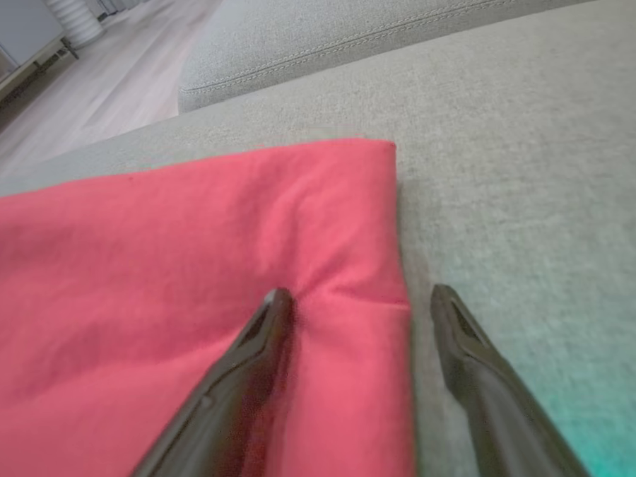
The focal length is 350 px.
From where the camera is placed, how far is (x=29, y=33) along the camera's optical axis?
2.184 metres

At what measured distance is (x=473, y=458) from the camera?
0.217 feet

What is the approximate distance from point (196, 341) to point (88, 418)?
30 mm

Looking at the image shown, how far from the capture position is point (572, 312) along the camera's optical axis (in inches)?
3.04

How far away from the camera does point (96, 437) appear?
0.084m

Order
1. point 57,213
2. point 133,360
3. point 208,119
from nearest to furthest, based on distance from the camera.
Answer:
point 133,360 → point 57,213 → point 208,119

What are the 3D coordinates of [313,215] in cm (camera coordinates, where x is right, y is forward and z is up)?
(-0.1, 10.7, 0.7)

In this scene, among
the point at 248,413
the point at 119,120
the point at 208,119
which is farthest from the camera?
the point at 119,120

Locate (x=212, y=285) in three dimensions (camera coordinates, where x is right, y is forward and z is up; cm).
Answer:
(-3.1, 10.5, -1.4)

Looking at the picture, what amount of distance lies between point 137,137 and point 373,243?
0.789 feet

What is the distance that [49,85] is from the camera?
2295 millimetres

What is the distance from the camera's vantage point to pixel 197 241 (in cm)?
10.9

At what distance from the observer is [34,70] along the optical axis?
253.7 centimetres

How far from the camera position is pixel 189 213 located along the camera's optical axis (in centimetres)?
11.3

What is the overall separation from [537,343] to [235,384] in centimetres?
7.0

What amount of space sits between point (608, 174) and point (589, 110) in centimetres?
3.6

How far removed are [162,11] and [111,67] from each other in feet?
2.721

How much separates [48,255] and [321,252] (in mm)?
87

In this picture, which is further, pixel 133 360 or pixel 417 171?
pixel 417 171

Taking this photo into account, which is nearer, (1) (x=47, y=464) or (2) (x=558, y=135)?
(1) (x=47, y=464)

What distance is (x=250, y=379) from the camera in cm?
7.6

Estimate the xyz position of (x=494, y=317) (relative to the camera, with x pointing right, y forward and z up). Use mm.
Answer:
(45, 83, -20)

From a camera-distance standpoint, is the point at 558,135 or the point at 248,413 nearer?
the point at 248,413
